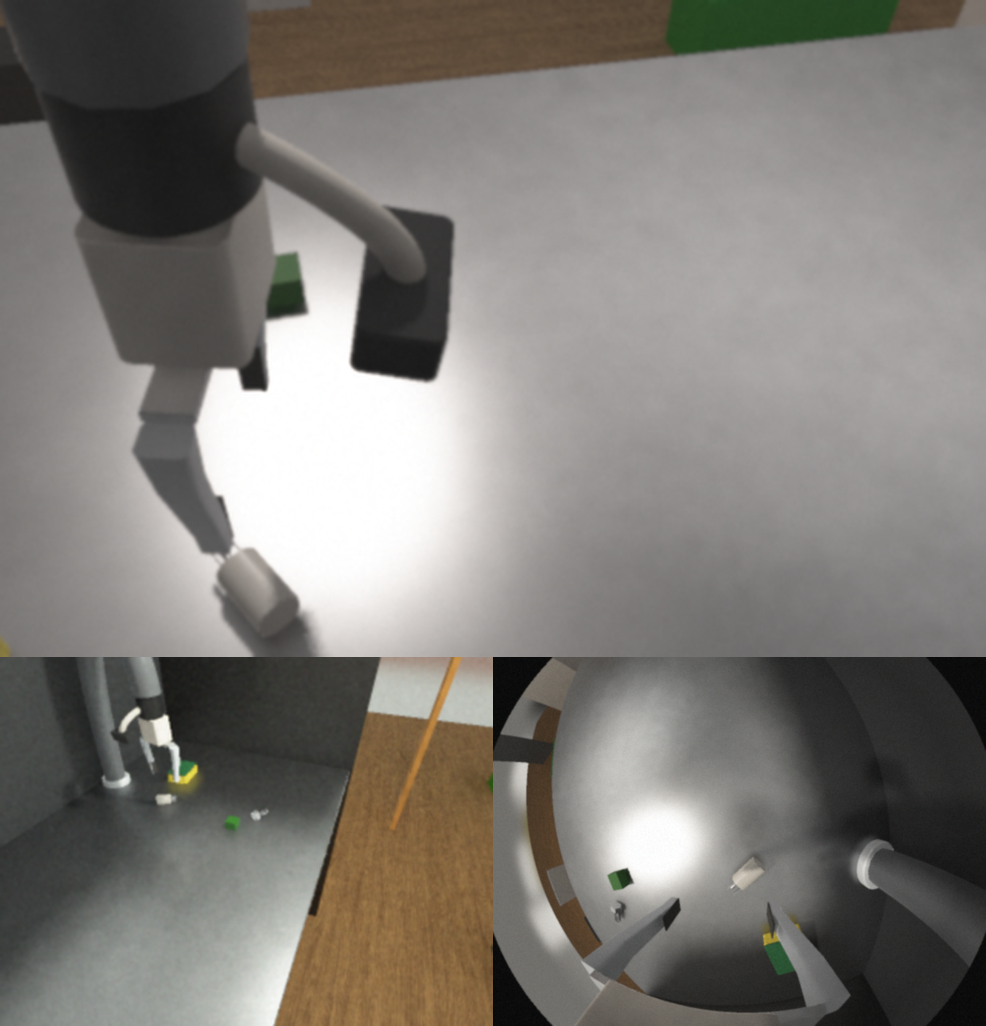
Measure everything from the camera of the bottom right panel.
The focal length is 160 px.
the camera and the block at pixel (618, 879) less than 10 centimetres apart? True or false? False
I need to know which of the bolt at pixel (617, 910) and the plug at pixel (747, 874) is farther from the camera. The bolt
Is the gap between the camera and the spot at (590, 812) smaller than 20 centimetres? True or false? False
Is the spot at (708, 855) further away from the camera than the spot at (634, 962)? True or false? False
The block at pixel (618, 879) to the bolt at pixel (617, 910), how far? Answer in cm. About 8.6 centimetres
Distance of the spot at (806, 728) from camera < 40 centimetres? True or false? True
What distance is there between the plug at pixel (747, 874) and the spot at (746, 797)? Answer in cm. About 10.8 centimetres
